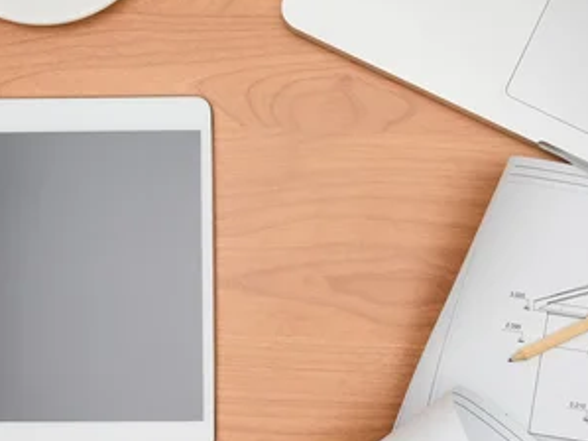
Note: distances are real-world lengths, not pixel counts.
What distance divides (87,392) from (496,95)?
0.29m

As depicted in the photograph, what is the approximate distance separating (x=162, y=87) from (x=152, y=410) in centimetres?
19

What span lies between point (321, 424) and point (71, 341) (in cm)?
15

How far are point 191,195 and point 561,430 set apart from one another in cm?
25

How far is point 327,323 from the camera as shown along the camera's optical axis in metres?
0.72

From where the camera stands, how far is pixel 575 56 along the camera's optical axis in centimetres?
70

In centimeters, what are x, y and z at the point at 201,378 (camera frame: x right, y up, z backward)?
(-5, -9, -70)

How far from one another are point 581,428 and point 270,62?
28 centimetres

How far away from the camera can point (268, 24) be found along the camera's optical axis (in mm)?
720

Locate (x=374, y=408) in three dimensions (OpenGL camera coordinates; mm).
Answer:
(47, -111, -713)

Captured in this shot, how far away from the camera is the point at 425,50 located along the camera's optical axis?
0.70m

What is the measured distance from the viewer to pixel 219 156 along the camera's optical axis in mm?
716

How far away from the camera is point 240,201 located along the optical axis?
2.34 feet

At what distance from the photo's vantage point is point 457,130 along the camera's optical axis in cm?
72

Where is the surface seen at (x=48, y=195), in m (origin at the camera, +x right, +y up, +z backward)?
(-0.14, 0.01, -0.70)

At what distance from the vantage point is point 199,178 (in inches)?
28.0

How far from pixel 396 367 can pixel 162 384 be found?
14 centimetres

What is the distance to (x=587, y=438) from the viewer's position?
2.28 ft
